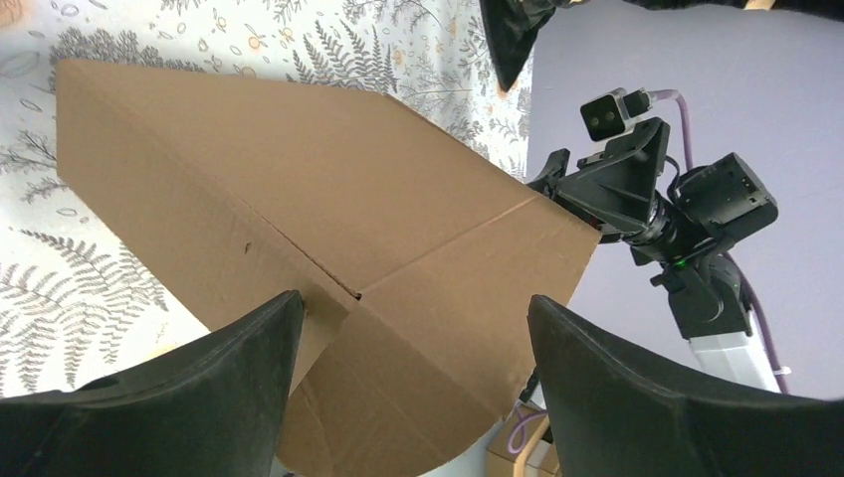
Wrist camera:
fingertips to the box at pixel 271,186, forward component along the approach axis only? A rough figure will do.
Answer: 47 millimetres
How far is the box at pixel 271,186 laterally from where the fingertips are? A rough figure will do.
Answer: 60 millimetres left
